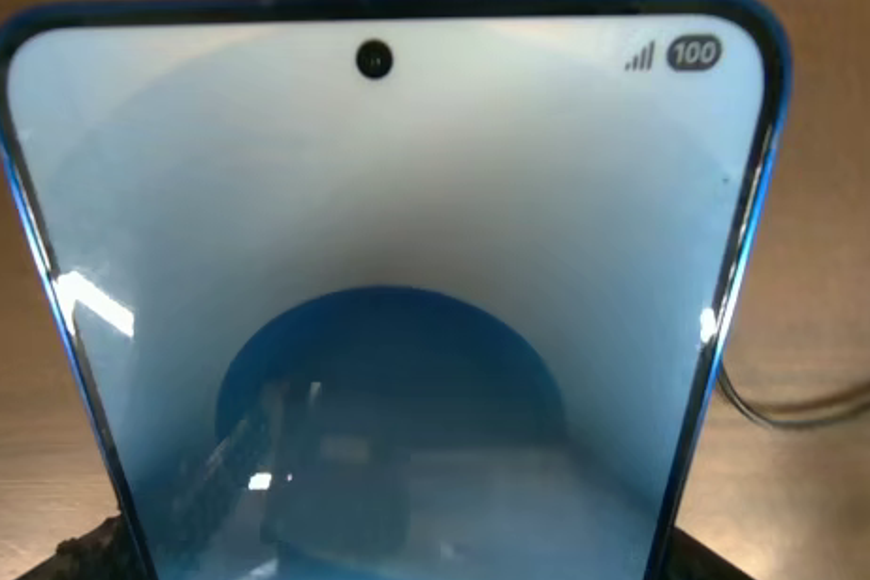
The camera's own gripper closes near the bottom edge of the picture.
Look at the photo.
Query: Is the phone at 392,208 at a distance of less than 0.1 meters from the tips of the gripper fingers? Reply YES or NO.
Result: YES
